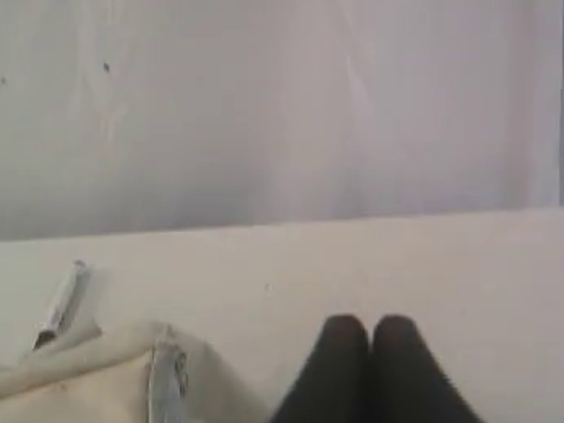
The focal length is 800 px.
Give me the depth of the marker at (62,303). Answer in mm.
693 mm.
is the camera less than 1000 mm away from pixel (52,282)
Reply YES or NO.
YES.
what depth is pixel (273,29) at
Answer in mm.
706 mm.
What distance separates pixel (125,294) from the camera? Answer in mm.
687 mm.
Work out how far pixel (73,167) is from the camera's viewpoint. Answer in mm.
784 mm.
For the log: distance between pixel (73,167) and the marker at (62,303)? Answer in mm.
150 mm.
